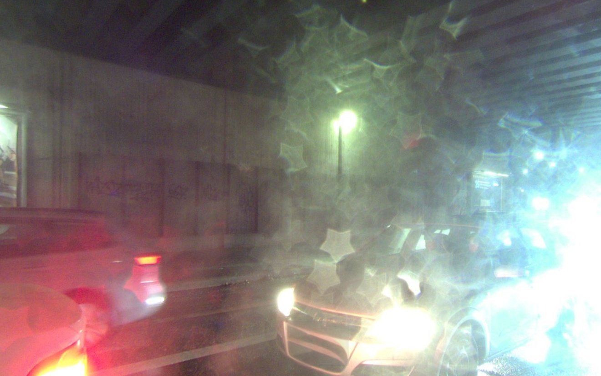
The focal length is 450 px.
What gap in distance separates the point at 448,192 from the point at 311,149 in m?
9.70

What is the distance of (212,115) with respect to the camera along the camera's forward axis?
42.6 ft

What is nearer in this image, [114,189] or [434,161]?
[114,189]

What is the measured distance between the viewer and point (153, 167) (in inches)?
459

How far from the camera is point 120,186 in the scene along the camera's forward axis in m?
11.0

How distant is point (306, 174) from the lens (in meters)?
15.5

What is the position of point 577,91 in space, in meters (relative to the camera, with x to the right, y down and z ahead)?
(8.95, -2.99, 15.07)

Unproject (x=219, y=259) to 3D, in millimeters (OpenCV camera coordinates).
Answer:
(-1991, 1674, 10932)

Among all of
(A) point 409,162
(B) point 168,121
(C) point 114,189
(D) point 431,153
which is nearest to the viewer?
(C) point 114,189

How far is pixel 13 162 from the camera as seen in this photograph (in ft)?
30.8

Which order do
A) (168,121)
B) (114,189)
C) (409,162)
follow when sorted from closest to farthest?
1. (114,189)
2. (168,121)
3. (409,162)

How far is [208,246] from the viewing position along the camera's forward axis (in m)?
12.8

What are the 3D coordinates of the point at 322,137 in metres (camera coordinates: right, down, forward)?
(0.76, -1.71, 16.12)

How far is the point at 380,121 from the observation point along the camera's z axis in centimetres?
2078

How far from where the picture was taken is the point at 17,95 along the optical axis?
9553 millimetres

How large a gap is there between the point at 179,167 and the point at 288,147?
4.08 meters

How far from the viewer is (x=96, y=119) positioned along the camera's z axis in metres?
10.7

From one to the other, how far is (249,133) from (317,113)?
10.2ft

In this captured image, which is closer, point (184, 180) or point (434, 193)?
point (184, 180)

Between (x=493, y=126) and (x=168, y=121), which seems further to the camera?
(x=493, y=126)

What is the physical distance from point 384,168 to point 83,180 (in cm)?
1190

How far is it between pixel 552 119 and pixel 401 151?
681cm

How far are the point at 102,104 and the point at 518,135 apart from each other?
21575mm
